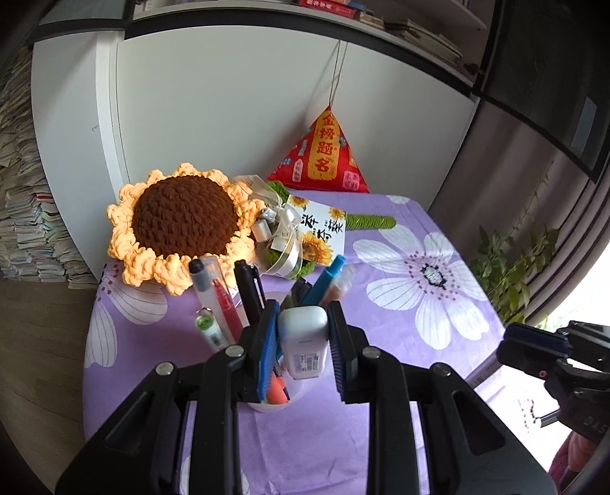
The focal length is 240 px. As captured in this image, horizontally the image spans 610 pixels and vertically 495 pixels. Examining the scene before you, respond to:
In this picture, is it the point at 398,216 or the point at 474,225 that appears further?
the point at 474,225

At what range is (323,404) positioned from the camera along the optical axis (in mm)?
184

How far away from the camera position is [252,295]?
131mm

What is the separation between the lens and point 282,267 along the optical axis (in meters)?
0.250

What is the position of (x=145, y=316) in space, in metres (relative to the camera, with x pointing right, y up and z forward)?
(-0.176, -0.074, 0.204)

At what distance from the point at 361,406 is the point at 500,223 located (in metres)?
0.781

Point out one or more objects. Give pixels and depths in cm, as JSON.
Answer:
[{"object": "white correction tape", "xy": [304, 343], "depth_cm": 10.7}]

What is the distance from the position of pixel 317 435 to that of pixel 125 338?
0.214m

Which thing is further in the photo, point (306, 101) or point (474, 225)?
point (474, 225)

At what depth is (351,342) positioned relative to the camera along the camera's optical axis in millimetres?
85

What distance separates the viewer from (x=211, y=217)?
0.235 meters

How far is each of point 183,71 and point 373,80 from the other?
1.462 feet

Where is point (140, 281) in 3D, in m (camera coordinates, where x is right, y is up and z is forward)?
(-0.163, -0.032, 0.186)

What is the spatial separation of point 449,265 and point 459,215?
56.8 centimetres

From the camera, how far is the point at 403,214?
0.444 meters

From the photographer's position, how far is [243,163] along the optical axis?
55.2 centimetres

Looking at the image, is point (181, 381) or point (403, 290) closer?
point (181, 381)

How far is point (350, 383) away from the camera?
7.0 centimetres
